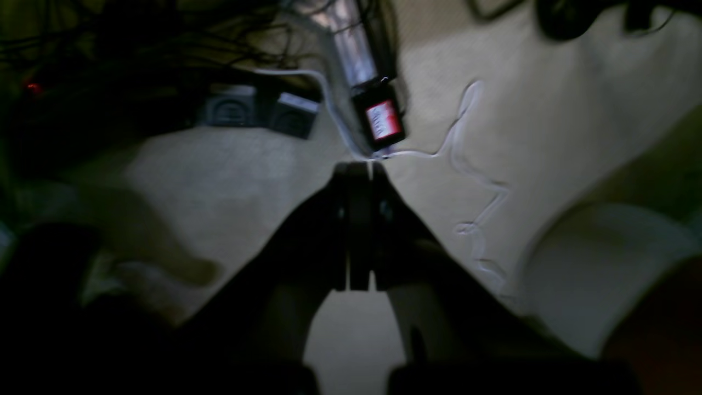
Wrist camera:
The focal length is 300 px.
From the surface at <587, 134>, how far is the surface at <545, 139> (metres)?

Looks like 0.041 metres.

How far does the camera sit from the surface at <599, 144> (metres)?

The camera is 0.249 metres from the surface at <599, 144>.

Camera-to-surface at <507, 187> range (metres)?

About 0.244 metres from the camera.

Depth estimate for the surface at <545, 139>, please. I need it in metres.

About 0.233 metres.

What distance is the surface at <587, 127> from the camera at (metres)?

The surface at <587, 127> sits about 0.238 metres away.

